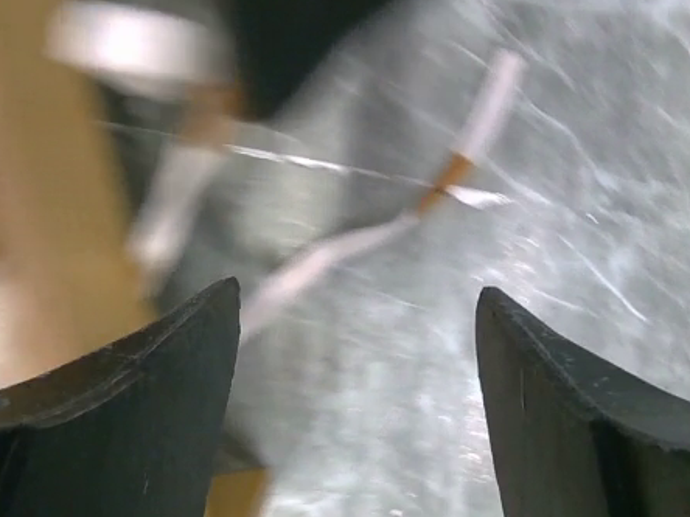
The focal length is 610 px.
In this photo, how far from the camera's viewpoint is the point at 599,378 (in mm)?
88

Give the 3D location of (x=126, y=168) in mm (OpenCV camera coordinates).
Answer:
(-90, -38, 256)

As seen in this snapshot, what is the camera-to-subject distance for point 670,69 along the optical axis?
0.746 feet

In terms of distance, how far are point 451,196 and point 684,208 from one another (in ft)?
0.31

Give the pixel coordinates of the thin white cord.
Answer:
(493, 114)

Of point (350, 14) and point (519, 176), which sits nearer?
point (350, 14)

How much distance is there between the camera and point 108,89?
0.25m

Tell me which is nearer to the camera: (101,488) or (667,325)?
(101,488)

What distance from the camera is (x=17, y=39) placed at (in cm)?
16.0

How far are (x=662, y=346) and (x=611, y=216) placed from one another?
0.203 feet

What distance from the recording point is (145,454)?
9.5cm

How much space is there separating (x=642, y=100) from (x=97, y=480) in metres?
0.23

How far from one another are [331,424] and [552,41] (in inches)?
7.33

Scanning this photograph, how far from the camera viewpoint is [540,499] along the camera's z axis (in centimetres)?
9.1

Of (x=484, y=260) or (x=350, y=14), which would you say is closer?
(x=350, y=14)

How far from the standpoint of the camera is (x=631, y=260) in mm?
246

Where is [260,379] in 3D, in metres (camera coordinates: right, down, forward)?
(-0.037, 0.053, 0.272)

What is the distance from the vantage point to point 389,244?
0.25 metres
